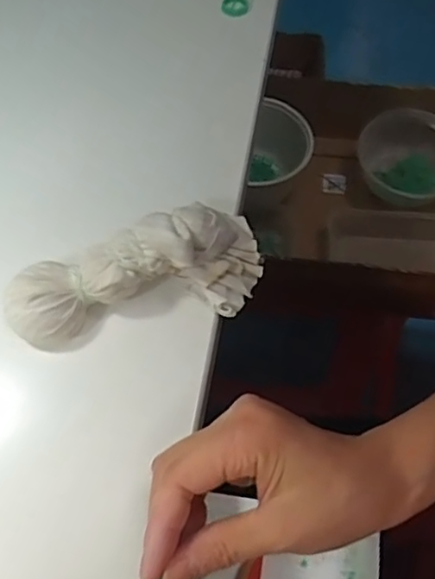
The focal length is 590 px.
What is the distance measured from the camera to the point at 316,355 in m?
0.964

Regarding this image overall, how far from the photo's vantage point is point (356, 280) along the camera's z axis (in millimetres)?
606

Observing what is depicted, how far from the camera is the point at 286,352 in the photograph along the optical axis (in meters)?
0.964

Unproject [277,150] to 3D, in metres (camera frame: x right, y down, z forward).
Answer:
(0.079, -0.184, 0.773)

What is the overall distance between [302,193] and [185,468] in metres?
0.503

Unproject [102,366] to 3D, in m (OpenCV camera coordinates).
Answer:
(-0.148, 0.098, 0.757)

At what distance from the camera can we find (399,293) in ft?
2.029

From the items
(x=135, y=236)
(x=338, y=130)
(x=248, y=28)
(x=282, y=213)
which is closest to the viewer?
(x=135, y=236)

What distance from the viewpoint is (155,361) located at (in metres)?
0.784

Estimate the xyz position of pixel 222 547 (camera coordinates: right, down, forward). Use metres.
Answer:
(0.002, 0.111, 0.255)

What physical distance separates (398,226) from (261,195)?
0.568 feet

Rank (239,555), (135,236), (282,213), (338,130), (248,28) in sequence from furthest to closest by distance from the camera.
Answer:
(338,130) > (282,213) > (248,28) > (135,236) > (239,555)

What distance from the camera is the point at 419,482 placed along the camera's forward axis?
0.268 m

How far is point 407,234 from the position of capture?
0.715 meters

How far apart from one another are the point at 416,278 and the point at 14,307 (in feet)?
1.320

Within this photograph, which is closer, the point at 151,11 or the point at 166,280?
the point at 166,280

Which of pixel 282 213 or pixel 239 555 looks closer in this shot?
pixel 239 555

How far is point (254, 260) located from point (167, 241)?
2.52 inches

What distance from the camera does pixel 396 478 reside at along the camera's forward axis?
0.866 ft

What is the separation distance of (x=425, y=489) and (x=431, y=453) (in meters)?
0.017

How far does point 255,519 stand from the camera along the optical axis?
0.259 m

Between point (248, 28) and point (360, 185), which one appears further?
point (360, 185)

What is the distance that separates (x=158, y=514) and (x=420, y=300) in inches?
18.01
